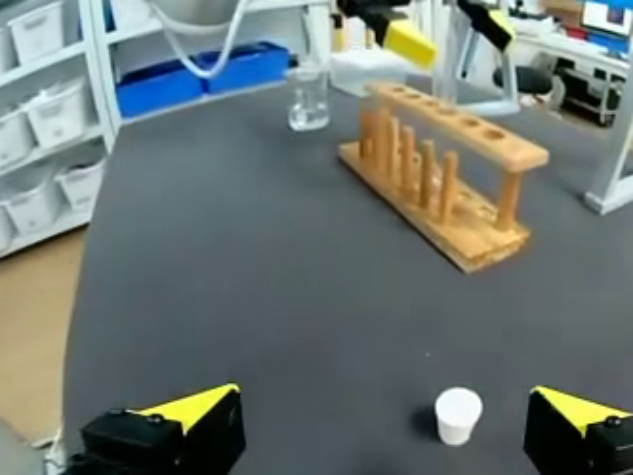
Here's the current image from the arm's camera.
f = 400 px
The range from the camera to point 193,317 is 275 mm.
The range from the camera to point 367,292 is 275 mm.
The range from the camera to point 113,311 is 289 mm.
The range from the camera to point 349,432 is 189 mm.
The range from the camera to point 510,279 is 265 mm.
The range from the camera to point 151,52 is 2079 mm.
